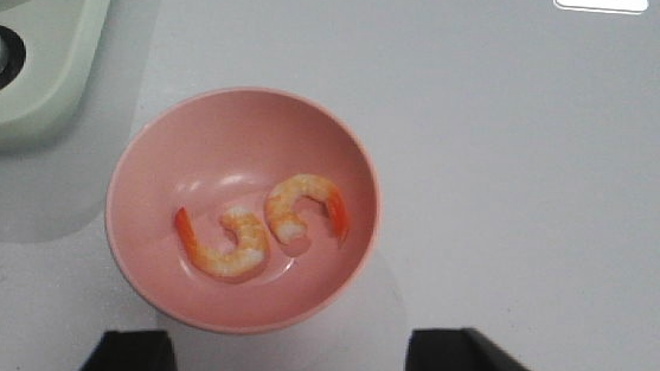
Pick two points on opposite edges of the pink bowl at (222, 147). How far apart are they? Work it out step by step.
True size ≈ 13.1 cm
Edges: (107, 210), (378, 210)
Size in pixels = 378 − 107 = 271 px
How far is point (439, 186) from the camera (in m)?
0.35
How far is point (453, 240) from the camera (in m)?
0.34
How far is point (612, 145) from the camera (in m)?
0.36
